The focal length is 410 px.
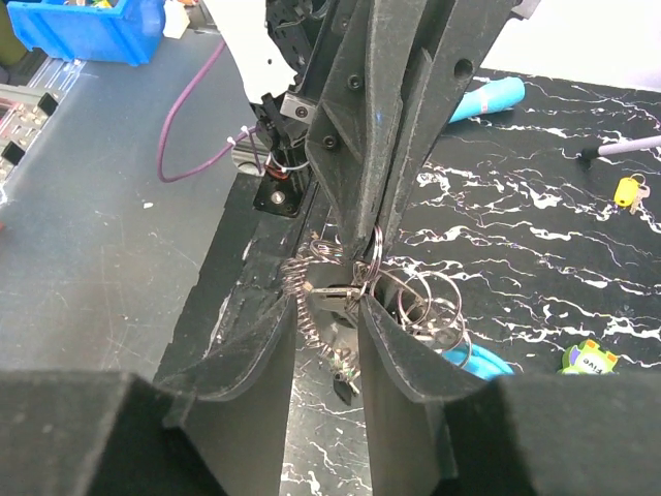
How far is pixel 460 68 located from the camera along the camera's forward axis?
0.15m

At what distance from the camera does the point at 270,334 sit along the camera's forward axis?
103mm

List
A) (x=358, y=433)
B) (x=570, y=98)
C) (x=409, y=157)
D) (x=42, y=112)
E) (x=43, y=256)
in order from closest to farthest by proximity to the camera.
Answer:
(x=409, y=157)
(x=358, y=433)
(x=43, y=256)
(x=570, y=98)
(x=42, y=112)

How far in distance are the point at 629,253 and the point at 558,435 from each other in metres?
0.62

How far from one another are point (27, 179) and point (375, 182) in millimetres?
732

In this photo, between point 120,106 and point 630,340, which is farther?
point 120,106

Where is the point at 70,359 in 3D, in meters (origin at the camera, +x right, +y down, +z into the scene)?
(-0.342, 0.141, 0.527)

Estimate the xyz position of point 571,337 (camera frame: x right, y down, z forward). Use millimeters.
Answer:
(294, 104, 490)

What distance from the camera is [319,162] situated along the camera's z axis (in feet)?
0.62

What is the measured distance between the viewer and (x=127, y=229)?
0.60m

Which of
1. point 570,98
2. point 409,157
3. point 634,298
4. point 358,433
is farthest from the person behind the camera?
point 570,98

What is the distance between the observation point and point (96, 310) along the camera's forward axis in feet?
1.81

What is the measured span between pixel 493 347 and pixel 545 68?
0.48 meters

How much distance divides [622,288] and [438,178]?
276 mm

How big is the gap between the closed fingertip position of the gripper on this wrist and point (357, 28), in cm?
11.1

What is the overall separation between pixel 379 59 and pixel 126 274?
21.05 inches

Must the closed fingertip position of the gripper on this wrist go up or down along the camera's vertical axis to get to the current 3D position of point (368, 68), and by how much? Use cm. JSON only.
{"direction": "up", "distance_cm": 8.6}

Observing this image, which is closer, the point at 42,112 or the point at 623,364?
the point at 623,364

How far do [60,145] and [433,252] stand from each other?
0.64 metres

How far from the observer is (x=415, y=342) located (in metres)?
0.10

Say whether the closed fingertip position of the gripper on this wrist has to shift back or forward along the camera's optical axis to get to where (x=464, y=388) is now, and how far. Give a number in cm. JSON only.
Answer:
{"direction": "back", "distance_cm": 7.9}

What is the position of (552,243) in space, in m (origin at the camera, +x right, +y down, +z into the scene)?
(0.297, -0.012, 0.540)

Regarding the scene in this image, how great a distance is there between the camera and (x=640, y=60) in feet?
2.07

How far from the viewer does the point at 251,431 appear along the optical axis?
65 mm

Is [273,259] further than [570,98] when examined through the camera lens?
No

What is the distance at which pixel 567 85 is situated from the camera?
644 mm

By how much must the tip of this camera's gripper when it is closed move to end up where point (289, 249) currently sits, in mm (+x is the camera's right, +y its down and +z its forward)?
(-56, -23, 420)
